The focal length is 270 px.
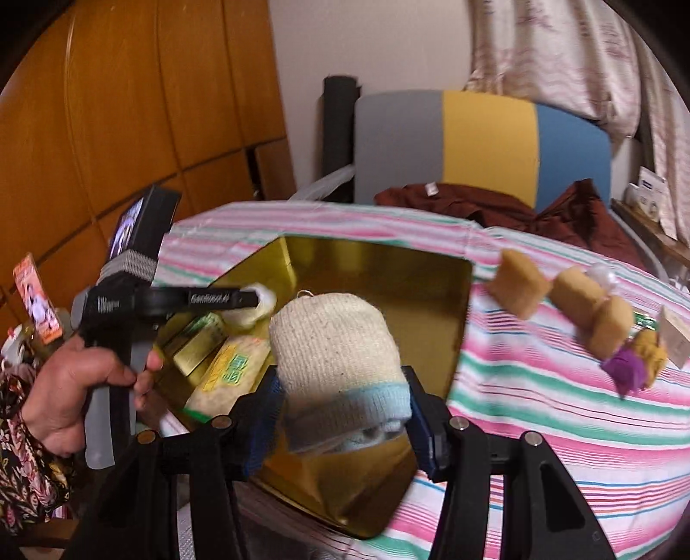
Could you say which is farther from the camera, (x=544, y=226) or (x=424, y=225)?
(x=544, y=226)

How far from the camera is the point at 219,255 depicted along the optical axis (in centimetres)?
47.2

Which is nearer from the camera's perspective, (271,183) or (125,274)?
(125,274)

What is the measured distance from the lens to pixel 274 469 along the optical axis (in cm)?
16.7

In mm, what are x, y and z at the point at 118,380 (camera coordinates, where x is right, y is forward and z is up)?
(-148, 126, -54)

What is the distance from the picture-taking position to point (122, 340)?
119 millimetres

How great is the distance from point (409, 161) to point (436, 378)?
0.929 m

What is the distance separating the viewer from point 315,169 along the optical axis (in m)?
1.379

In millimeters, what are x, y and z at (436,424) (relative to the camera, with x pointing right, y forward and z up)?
(31, 75, -40)

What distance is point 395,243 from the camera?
1.326 feet

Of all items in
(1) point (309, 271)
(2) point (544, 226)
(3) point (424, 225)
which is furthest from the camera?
(2) point (544, 226)

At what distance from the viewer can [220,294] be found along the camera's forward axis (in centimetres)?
17.8

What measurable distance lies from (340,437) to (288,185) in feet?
4.998

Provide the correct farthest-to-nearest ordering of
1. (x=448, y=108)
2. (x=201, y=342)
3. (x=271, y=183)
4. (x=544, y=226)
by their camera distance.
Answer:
1. (x=271, y=183)
2. (x=448, y=108)
3. (x=544, y=226)
4. (x=201, y=342)

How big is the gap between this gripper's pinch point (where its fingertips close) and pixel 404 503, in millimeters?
110

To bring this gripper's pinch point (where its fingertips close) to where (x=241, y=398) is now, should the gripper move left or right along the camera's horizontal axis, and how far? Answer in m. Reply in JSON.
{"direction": "left", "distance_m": 0.037}

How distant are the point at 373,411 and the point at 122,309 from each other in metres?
0.145

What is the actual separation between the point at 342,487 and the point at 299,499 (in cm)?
3.2

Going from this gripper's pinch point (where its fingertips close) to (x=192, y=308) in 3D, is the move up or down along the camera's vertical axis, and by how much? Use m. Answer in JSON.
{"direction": "up", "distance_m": 0.031}

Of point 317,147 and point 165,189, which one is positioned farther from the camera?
point 317,147

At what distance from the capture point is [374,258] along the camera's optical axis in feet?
1.074

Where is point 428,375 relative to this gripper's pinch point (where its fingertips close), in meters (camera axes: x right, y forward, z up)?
(0.078, 0.090, -0.031)

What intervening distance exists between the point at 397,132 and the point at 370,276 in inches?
33.06

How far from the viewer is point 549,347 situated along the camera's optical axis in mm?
211

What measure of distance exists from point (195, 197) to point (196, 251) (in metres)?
0.532

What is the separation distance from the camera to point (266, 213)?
622mm

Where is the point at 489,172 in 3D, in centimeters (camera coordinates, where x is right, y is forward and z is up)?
(55.3, 77.4, 47.0)
